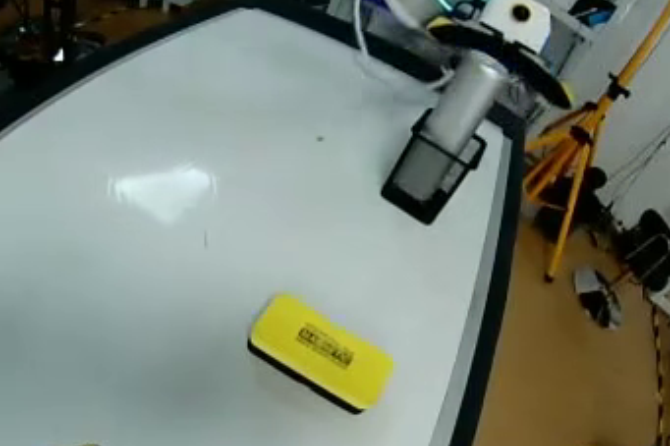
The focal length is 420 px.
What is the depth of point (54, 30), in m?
1.447
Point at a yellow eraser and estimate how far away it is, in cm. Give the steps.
Position in the image: (293, 336)
Edges: (259, 317), (382, 391)
Apparent span = sqrt((382 - 259)^2 + (391 - 317)^2) = 144 px
Actual span: about 11.0 cm
Distance from the camera = focal length * actual span / apparent span = 420 * 11.0 / 144 = 32.1 cm
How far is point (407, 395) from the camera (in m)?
0.341
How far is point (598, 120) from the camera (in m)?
1.534
